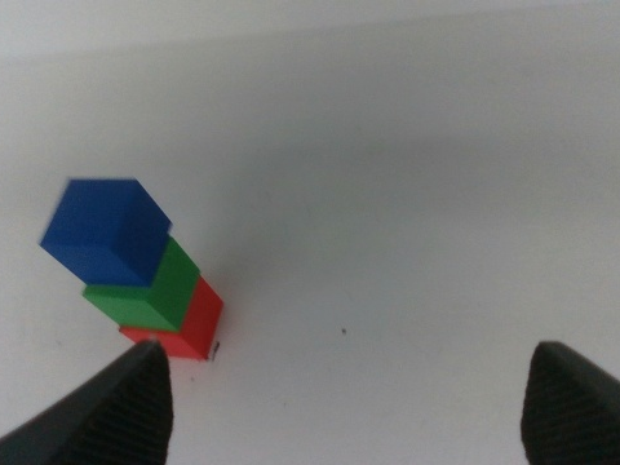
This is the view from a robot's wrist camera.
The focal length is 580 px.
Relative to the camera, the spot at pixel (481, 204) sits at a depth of 0.490 metres.
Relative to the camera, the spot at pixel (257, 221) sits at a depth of 0.525 metres.
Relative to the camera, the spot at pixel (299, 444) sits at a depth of 0.400 metres.
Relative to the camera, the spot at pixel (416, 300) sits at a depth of 0.448 metres.
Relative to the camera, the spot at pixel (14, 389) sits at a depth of 0.469 metres.
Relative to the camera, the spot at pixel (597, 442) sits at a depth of 0.090 metres.
